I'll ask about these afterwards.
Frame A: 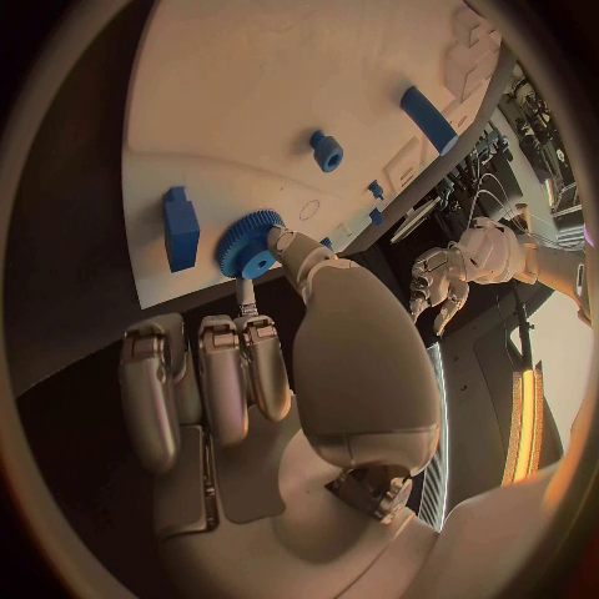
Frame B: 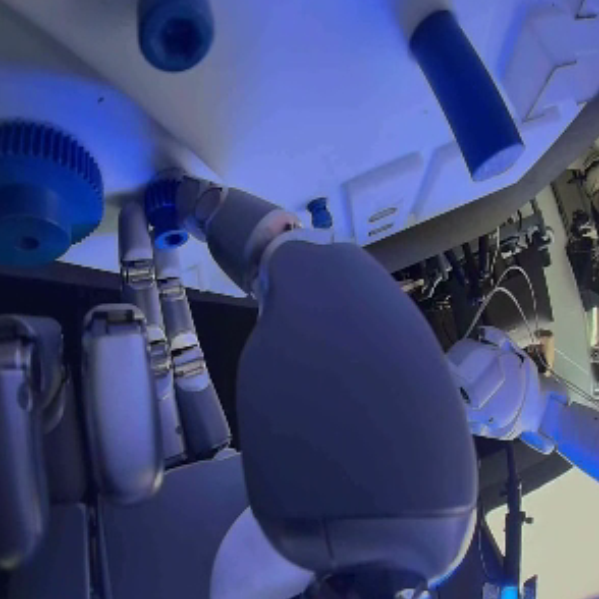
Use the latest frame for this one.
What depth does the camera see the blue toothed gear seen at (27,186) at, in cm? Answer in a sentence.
The distance from the camera to the blue toothed gear seen at (27,186) is 5.6 cm.

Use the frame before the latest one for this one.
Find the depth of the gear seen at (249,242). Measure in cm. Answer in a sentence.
The camera is separated from the gear seen at (249,242) by 11.9 cm.

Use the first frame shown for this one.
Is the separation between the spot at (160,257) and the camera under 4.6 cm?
No.

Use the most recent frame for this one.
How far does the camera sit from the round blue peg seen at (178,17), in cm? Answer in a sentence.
Looking through the camera, the round blue peg seen at (178,17) is about 3.5 cm away.

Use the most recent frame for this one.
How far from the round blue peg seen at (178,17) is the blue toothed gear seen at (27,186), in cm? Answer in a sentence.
The straight-line distance between the blue toothed gear seen at (27,186) and the round blue peg seen at (178,17) is 7.0 cm.

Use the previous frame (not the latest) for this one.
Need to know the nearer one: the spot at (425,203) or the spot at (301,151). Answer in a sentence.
Of the two, the spot at (425,203) and the spot at (301,151), the one nearest the camera is the spot at (301,151).

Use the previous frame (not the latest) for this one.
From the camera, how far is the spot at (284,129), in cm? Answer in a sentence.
The camera sees the spot at (284,129) at a depth of 6.9 cm.

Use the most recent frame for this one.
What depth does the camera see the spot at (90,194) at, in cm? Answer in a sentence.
Along the camera's viewing axis, the spot at (90,194) is 7.8 cm out.

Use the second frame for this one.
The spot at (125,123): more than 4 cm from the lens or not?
Yes.

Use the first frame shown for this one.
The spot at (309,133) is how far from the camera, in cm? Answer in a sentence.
The camera is separated from the spot at (309,133) by 7.8 cm.

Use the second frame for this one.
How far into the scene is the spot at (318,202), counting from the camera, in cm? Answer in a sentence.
The spot at (318,202) has a depth from the camera of 17.8 cm.

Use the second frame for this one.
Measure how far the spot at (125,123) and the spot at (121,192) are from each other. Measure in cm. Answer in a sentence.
Measured point to point, the spot at (125,123) and the spot at (121,192) are 3.8 cm apart.

